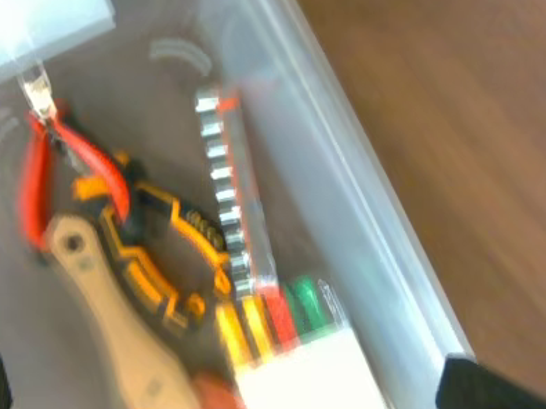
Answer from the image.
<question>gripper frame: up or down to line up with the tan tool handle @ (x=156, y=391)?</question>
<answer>down</answer>
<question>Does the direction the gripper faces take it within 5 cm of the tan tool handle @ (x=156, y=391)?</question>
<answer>no</answer>
